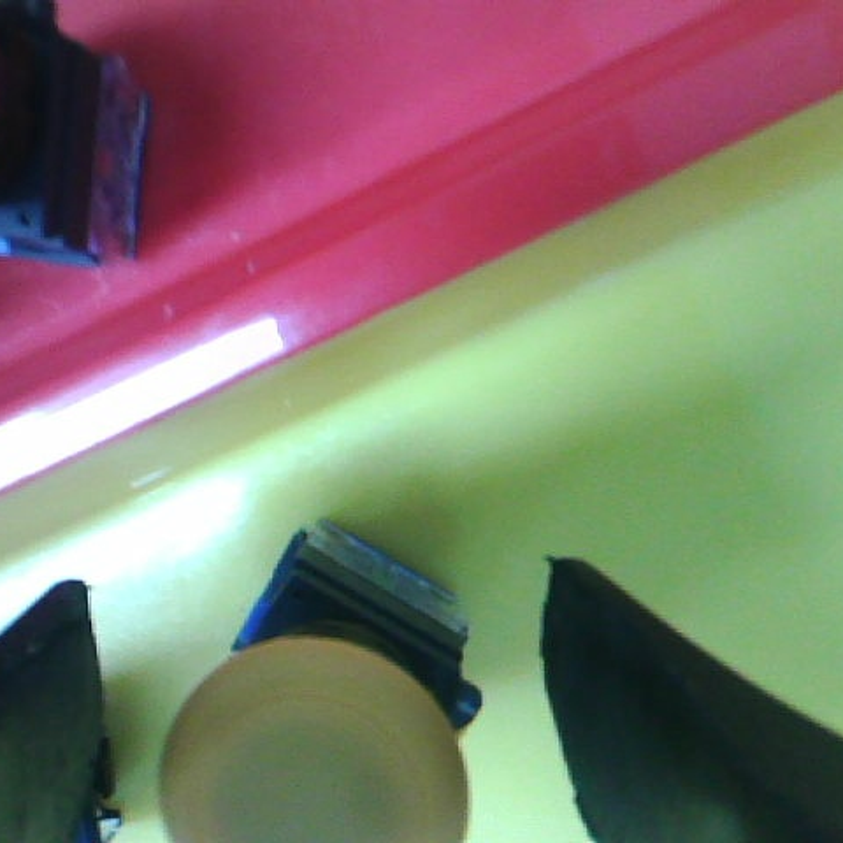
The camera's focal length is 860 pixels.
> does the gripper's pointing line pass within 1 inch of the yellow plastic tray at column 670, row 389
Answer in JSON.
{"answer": false}
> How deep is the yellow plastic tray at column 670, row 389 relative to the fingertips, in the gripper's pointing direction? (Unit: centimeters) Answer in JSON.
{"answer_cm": 6.2}
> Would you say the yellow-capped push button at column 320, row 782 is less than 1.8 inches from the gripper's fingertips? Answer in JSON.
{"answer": true}
